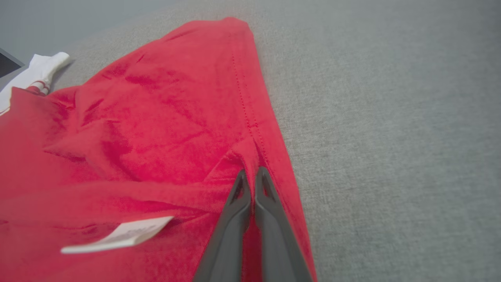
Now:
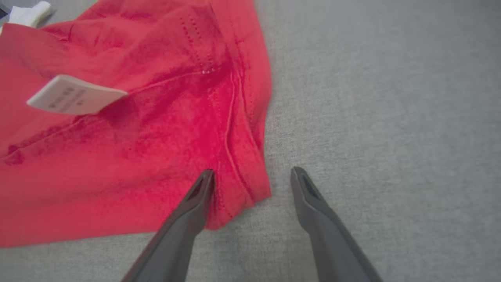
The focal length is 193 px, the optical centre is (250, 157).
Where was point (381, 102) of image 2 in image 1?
out of view
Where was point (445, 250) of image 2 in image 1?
out of view
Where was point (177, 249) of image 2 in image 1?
on the gripper
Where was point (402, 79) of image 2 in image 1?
out of view
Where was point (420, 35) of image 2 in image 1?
out of view
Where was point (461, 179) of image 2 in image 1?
out of view
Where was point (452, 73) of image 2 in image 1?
out of view
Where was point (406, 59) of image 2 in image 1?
out of view
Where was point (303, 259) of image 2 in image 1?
out of view
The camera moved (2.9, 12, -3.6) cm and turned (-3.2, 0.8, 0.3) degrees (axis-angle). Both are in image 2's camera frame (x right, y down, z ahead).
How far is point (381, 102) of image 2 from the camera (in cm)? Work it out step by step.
Same point in image 1: out of view, so can't triangulate
Depth ≈ 9.6 cm
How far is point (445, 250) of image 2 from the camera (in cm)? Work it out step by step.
Same point in image 1: out of view, so can't triangulate
Depth ≈ 7.7 cm
